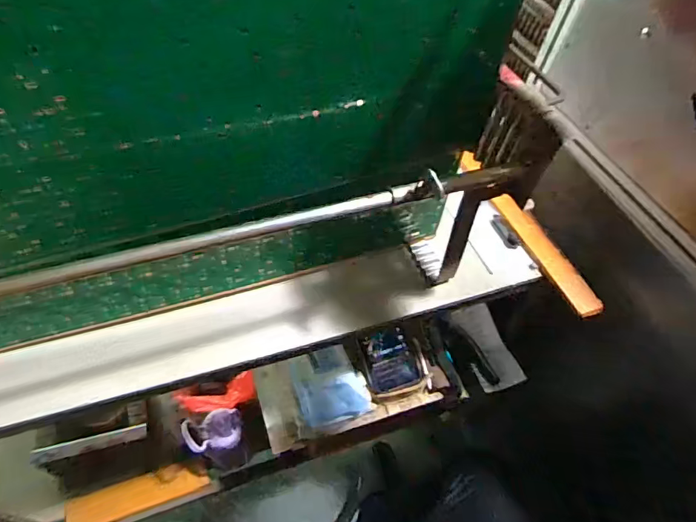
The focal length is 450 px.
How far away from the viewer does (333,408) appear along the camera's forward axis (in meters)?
0.629

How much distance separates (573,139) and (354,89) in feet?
1.174

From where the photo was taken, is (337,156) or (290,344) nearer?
(337,156)

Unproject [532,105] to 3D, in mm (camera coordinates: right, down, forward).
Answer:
(151, -128, 386)

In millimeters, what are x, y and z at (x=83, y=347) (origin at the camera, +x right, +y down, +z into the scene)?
(-285, 93, 469)

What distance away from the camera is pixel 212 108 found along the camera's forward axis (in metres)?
0.321

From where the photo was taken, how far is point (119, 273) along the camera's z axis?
1.376ft

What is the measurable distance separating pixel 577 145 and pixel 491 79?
243 millimetres

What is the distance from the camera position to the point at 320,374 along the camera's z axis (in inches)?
24.61

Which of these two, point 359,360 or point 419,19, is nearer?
point 419,19

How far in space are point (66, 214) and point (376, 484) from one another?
3.023 feet

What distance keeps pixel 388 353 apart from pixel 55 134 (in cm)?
52.2

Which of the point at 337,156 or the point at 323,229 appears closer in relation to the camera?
the point at 337,156

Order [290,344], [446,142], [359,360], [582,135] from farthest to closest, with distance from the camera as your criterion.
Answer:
[359,360]
[582,135]
[290,344]
[446,142]

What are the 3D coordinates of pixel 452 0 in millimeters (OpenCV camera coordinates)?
(75, -187, 335)

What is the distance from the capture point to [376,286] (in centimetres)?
54.1

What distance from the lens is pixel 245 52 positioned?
298 mm

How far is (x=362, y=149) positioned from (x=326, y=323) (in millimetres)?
203

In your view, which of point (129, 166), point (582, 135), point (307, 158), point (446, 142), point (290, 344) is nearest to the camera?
point (129, 166)

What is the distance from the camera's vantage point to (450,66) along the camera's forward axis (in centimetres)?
37.9

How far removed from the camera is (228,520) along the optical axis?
3.263 feet

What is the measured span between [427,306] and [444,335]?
226 millimetres

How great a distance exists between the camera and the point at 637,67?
50.3 cm
